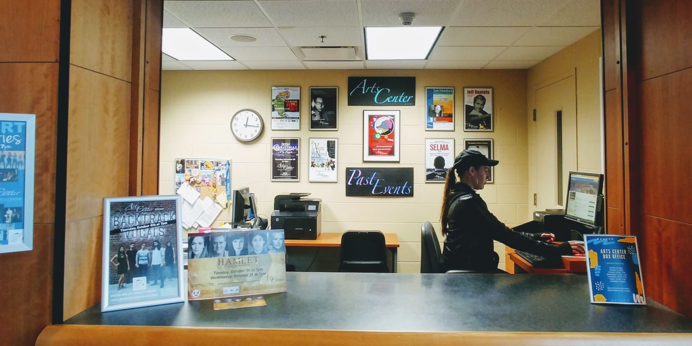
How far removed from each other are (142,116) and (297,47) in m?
2.19

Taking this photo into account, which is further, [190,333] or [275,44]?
[275,44]

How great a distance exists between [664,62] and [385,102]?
3.21m

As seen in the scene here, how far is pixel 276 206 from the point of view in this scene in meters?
4.37

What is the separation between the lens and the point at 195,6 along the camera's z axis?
106 inches

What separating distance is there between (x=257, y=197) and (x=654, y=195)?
12.8 ft

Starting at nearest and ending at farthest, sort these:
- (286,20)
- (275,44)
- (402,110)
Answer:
(286,20)
(275,44)
(402,110)

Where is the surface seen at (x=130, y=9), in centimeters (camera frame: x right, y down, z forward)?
(-94, -72, 170)

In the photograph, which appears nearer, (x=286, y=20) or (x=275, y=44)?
(x=286, y=20)

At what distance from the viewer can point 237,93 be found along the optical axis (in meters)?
4.69

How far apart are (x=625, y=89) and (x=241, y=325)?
1.78 m

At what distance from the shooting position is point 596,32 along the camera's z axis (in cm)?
299

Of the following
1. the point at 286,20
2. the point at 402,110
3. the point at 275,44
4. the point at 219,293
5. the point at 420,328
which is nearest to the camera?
the point at 420,328

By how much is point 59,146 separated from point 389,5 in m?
2.04

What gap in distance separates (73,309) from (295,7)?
6.93 ft

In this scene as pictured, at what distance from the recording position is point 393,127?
456 centimetres

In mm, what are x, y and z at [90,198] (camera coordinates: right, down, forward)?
(-962, 90, 1530)

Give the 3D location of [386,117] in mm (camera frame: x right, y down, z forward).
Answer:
(478, -671, 4555)

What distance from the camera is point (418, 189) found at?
4.62 metres

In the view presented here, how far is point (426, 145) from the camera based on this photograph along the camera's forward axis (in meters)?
4.55

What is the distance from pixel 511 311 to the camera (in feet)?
4.98

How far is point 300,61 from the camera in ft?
13.8

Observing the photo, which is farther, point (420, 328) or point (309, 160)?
point (309, 160)
